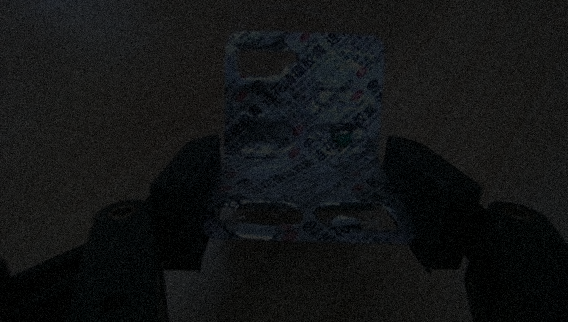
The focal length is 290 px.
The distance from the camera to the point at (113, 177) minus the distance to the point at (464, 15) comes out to -4.9 cm.
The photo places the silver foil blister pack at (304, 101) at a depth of 10.1 cm.
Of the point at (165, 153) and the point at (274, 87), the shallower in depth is the point at (274, 87).
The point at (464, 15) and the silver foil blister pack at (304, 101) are 15.6 cm apart.
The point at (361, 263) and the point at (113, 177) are 12.0 cm apart.
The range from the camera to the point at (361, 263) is 12.4 cm.
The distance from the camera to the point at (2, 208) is 13.0 cm.
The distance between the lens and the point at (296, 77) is 10.0 cm.
